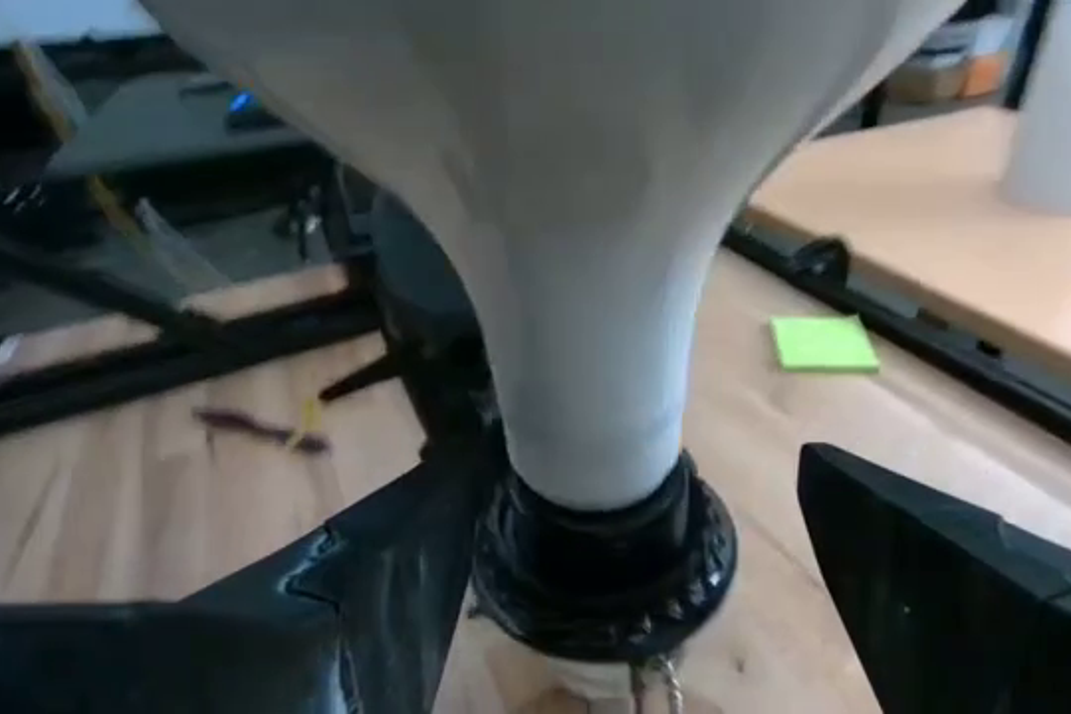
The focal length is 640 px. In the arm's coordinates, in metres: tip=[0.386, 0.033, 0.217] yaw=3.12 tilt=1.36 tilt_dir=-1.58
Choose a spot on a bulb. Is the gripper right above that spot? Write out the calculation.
Bulb: pixel (441, 98)
Going straight down, the gripper lands at: (645, 469)
Error right in the picture ~ -0.023 m
Error up in the picture ~ -0.004 m
Picture right, in the arm's axes = (cos(yaw), sin(yaw)) = (cos(3.12), sin(3.12)) = (-1.000, 0.022)
Picture up, in the arm's axes = (-sin(yaw), cos(yaw)) = (-0.022, -1.000)
Move = error right * picture right + error up * picture up = -0.023 * (-1.000, 0.022) + (-0.004) * (-0.022, -1.000) = (0.023, 0.003) m
Target = tip + move = (0.386, 0.033) + (0.023, 0.003) = (0.409, 0.036) m
Distance to move = sqrt(0.023**2 + 0.003**2) = 0.023 m
Lined up (within 0.02 m)? 0.023 >= 0.02, so no
